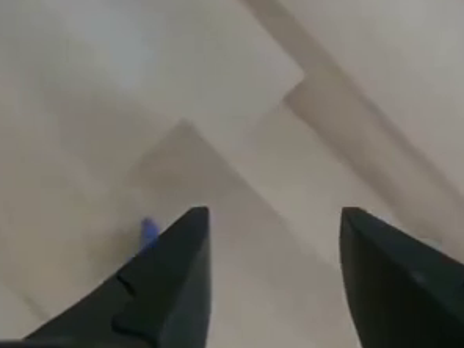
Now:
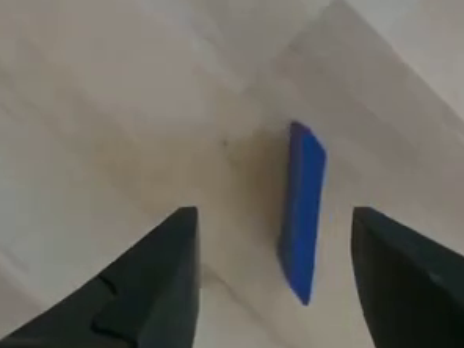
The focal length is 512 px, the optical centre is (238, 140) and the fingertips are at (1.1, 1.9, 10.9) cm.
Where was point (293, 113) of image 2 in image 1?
[146, 212]
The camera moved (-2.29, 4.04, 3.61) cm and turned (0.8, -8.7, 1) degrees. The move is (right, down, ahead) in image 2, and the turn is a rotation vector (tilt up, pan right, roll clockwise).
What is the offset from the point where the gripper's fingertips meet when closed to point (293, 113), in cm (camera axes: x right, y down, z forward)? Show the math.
Match in image 1: (146, 212)
Lens distortion: small
Without the rotation = (146, 212) rotated by (-0.8, 8.7, -1) degrees = (226, 219)
Disparity in y = 219 - 113 = 106 px
Pixels from centre = 219 - 140 = 79 px
Depth = (focal length · move down - pixels from centre · move ahead) / disparity = (512 · 4.04 - 79 · 3.61) / 106 = (2068.48 - 285.19) / 106 = 1783.29 / 106 = 16.8 cm
Right of the camera = (x - centre x) · depth / focal length = (293 - 238) · 16.8 / 512 = 1.8 cm
Down from the camera = (y - centre y) · depth / focal length = (113 - 140) · 16.8 / 512 = -0.9 cm
Offset = (right, down, depth) - fingertips = (1.8, -0.9, 16.8) - (1.1, 1.9, 10.9) = (0.7, -2.8, 5.9) cm
Between the fingers? no
